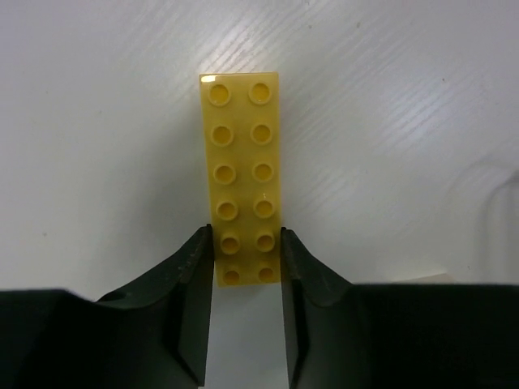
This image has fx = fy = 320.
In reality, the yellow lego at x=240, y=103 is 3 centimeters wide.
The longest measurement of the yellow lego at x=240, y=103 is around 9 centimeters.
